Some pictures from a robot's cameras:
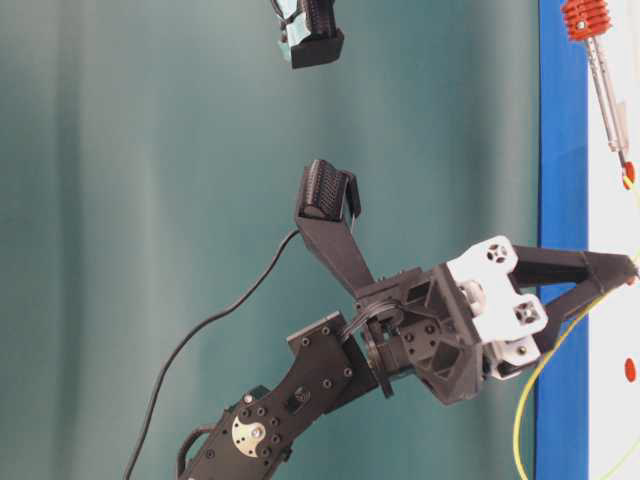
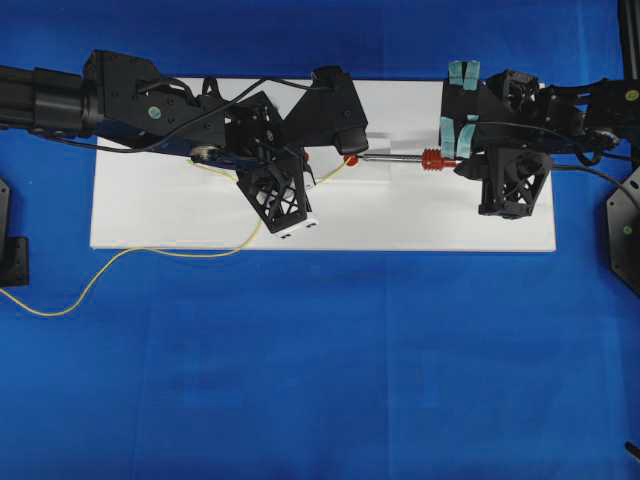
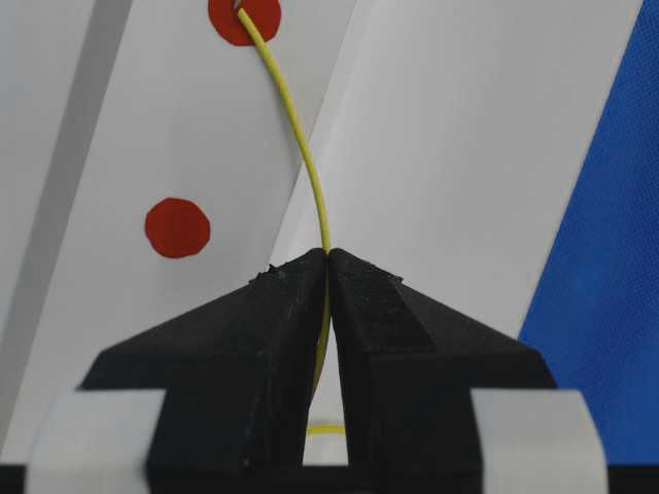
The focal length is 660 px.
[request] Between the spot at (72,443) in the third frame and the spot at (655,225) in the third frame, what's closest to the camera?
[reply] The spot at (72,443) in the third frame
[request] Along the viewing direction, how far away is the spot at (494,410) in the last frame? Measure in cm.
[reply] About 7 cm
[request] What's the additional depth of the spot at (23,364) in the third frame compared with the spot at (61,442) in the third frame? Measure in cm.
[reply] About 12 cm
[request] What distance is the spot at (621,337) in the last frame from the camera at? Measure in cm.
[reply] About 22 cm
